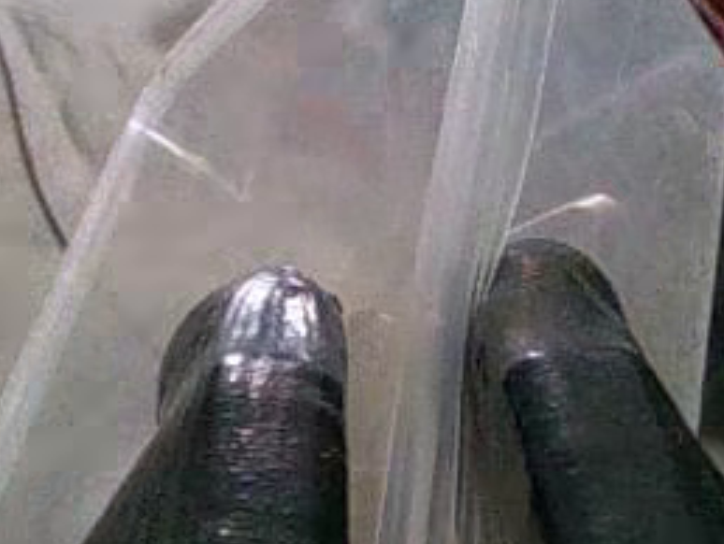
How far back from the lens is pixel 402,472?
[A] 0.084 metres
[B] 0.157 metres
A

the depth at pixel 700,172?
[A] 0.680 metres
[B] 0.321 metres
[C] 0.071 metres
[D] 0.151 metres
D

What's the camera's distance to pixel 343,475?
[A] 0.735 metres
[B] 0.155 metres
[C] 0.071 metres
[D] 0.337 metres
C

